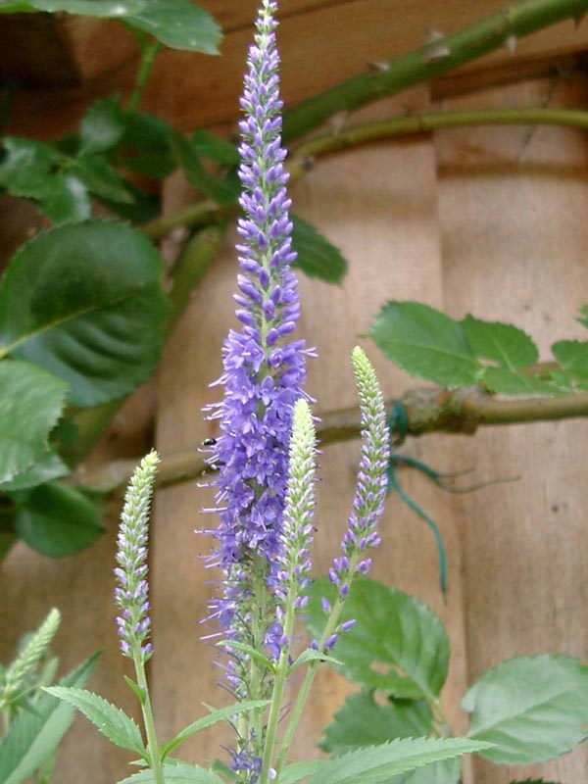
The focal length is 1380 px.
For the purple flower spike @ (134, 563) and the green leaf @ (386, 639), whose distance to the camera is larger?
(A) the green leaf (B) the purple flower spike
A
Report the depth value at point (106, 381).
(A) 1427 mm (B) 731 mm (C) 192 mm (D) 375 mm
B
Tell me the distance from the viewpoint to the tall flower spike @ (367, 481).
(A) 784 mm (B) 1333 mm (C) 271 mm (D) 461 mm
D
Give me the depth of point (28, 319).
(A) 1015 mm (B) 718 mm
B
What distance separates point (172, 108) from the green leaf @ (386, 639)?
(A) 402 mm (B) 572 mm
A
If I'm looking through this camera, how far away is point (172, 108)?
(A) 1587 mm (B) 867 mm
B
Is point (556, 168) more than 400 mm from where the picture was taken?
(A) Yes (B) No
A
